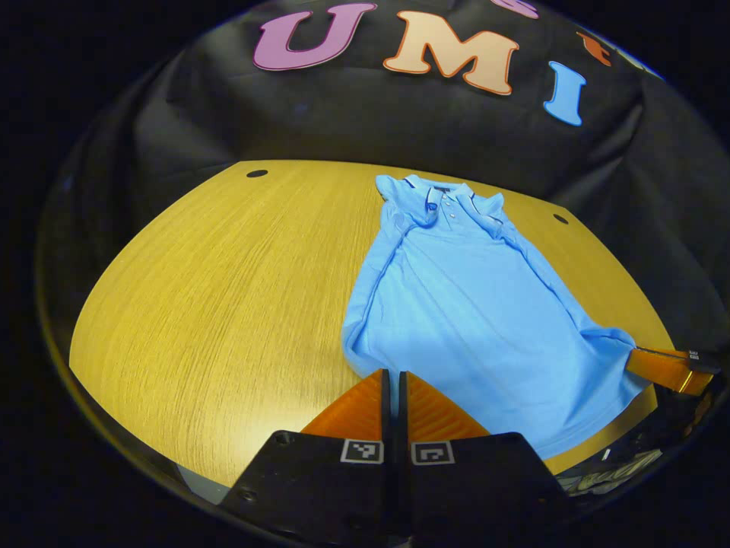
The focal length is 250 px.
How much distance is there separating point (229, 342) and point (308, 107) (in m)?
0.597

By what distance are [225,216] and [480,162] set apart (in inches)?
24.71

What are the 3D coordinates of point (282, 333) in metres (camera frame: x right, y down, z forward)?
(-0.077, 0.061, 0.209)

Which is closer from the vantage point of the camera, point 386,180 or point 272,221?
point 272,221

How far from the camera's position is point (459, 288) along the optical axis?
0.861 ft

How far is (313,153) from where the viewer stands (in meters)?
0.572

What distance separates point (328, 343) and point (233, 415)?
0.115 m

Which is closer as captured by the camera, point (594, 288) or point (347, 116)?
point (594, 288)

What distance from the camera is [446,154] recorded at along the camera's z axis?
1.789ft

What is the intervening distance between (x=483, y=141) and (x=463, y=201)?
265mm

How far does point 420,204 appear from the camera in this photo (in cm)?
41.3

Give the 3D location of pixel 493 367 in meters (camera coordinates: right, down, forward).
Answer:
(0.117, 0.100, 0.188)

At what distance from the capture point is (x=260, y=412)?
151 millimetres

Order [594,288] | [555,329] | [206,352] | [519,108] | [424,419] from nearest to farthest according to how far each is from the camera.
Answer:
[424,419] < [206,352] < [555,329] < [594,288] < [519,108]

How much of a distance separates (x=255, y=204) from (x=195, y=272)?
0.189 m

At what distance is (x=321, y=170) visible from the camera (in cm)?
53.4

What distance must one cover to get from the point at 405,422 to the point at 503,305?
0.221m

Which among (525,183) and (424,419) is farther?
(525,183)

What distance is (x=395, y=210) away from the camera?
37.1cm

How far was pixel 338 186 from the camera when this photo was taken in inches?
18.13

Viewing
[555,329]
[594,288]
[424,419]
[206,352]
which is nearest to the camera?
[424,419]

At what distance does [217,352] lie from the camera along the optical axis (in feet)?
0.606

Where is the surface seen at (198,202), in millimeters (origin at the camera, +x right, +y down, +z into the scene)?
(-344, -161, 389)
